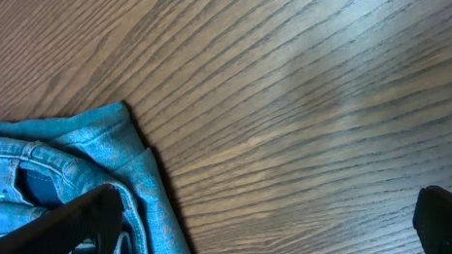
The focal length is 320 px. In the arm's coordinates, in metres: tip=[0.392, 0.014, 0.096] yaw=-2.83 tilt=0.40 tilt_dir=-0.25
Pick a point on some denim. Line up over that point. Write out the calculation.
Denim: at (34, 162)
Going straight down, the gripper lands at: (327, 109)
Error right in the picture ~ -0.222 m
Error up in the picture ~ -0.057 m
Picture right, in the arm's axes = (cos(yaw), sin(yaw)) = (cos(-2.83), sin(-2.83)) = (-0.952, -0.307)
Picture up, in the arm's axes = (-sin(yaw), cos(yaw)) = (0.307, -0.952)
Move = error right * picture right + error up * picture up = -0.222 * (-0.952, -0.307) + (-0.057) * (0.307, -0.952) = (0.194, 0.122) m
Goal = tip + move = (0.392, 0.014) + (0.194, 0.122) = (0.586, 0.136) m
Length of the move = sqrt(0.194**2 + 0.122**2) = 0.229 m
Already lined up (within 0.02 m)? 0.229 >= 0.02, so no
